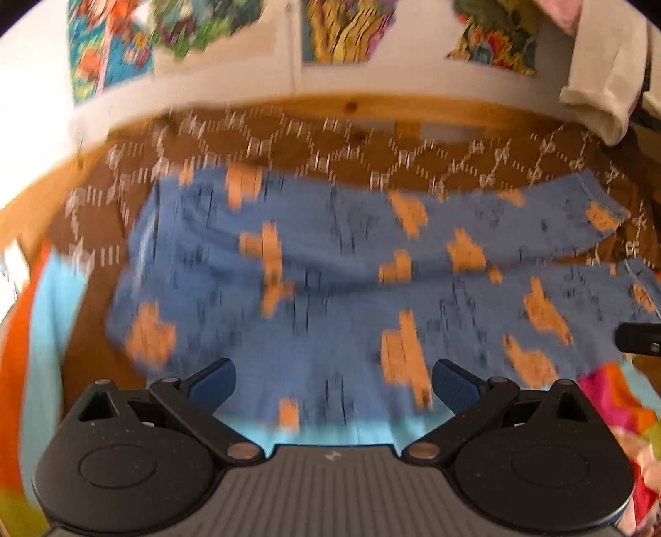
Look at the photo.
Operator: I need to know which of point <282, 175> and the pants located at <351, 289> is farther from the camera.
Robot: Point <282, 175>.
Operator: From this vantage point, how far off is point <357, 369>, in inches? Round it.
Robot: 11 inches.
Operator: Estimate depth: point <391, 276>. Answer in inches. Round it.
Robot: 14 inches.
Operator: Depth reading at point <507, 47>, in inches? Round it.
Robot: 19 inches.
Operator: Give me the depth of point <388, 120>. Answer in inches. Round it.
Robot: 22 inches.
